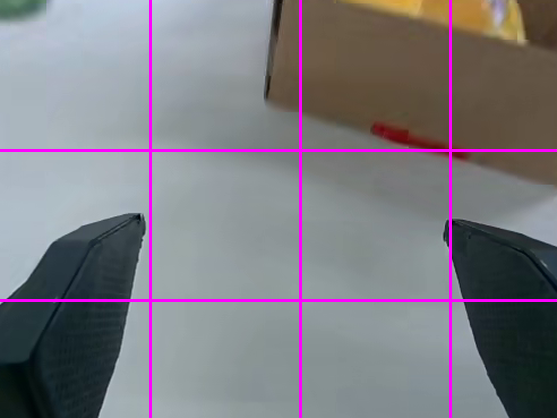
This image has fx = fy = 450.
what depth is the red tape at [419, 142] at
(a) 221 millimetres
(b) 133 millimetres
(a)

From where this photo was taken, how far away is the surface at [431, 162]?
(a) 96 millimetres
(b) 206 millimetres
(b)

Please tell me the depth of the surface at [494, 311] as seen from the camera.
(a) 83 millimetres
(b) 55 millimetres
(a)

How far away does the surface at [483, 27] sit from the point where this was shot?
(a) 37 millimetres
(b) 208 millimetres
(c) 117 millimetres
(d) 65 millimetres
(b)

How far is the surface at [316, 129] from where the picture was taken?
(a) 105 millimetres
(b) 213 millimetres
(b)

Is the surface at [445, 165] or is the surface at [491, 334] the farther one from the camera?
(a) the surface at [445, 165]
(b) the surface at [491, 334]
(a)

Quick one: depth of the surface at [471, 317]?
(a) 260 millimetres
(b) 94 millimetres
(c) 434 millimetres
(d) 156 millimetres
(b)

